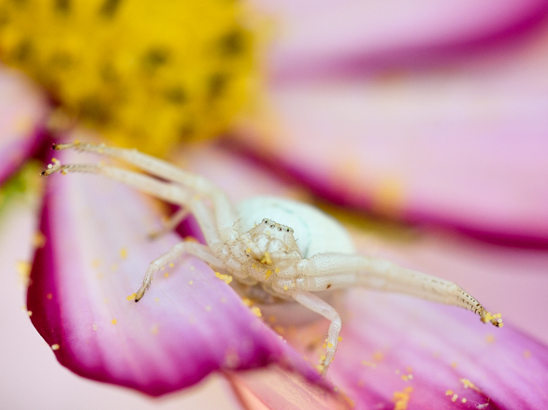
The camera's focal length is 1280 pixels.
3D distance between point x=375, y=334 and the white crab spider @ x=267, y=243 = 1.2 cm
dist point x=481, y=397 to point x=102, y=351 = 1.6 cm
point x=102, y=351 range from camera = 5.0 cm
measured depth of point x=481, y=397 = 5.4 cm
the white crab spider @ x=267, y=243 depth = 5.2 cm
